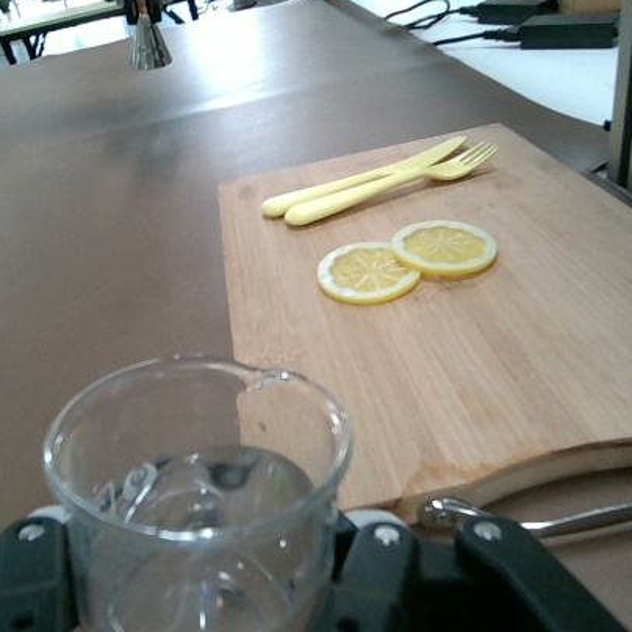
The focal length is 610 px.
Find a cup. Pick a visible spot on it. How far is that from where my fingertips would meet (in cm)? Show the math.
Where the fingertips would meet: at (225, 479), depth ~ 16.4 cm
Cup: at (196, 466), depth ~ 14.5 cm
Ahead = object depth - fingertip depth = 14.5 - 16.4 = -1.9 cm
Right of the fingertips ~ -0.6 cm
Down from the fingertips ~ -1.0 cm
Straight-line distance = sqrt(ahead**2 + right**2 + down**2) = sqrt((-1.9)**2 + (-0.6)**2 + (-1.0)**2) = 2.2 cm
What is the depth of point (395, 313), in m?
0.306
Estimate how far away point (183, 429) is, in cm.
14.8
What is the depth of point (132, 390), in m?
0.150
